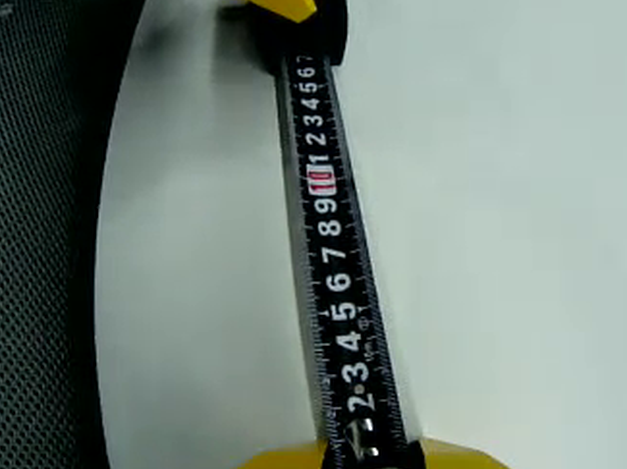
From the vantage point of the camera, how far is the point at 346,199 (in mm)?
146

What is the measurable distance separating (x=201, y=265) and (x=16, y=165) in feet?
0.358

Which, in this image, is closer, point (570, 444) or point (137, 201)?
point (570, 444)

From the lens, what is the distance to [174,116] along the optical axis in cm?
18.9

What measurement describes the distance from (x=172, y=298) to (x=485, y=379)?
0.392 feet

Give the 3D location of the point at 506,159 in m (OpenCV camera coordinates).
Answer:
(0.081, -0.033, 0.158)

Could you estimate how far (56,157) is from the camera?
0.180 metres

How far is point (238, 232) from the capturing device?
159 millimetres

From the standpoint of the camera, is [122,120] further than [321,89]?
Yes

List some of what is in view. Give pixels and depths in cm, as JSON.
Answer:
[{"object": "blade", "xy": [332, 240], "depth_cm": 13.9}]

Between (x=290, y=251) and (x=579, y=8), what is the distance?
0.241 m

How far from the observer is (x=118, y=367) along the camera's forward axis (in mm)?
144

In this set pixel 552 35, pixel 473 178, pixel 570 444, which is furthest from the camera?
pixel 552 35

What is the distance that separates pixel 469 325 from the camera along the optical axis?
0.134 meters

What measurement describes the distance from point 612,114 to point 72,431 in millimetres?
295

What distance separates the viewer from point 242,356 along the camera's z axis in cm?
14.0

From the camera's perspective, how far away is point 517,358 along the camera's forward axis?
127 millimetres

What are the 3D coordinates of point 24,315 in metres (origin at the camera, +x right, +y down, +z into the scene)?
(-0.128, 0.033, 0.145)
